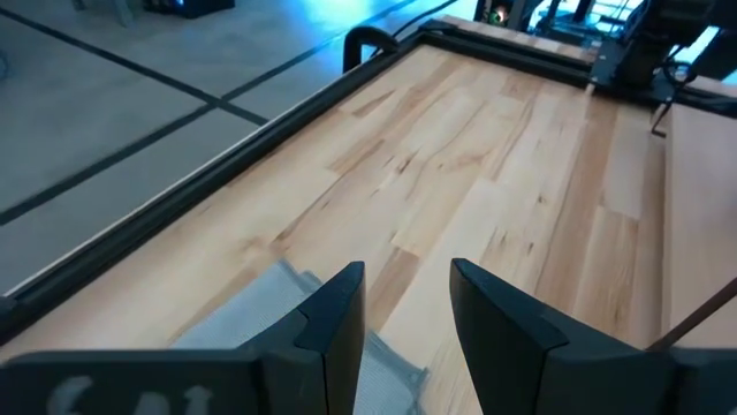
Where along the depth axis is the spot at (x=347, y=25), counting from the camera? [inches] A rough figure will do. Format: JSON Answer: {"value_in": 117}
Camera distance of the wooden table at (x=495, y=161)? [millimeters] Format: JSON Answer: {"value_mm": 465}
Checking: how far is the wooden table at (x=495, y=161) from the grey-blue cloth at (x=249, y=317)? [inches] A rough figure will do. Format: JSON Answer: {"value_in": 13}
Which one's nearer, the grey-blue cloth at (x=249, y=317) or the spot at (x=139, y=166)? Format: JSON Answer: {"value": "grey-blue cloth at (x=249, y=317)"}
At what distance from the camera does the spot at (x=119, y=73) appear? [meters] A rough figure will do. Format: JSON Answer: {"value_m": 2.23}
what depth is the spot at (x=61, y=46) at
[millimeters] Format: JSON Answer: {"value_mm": 2422}
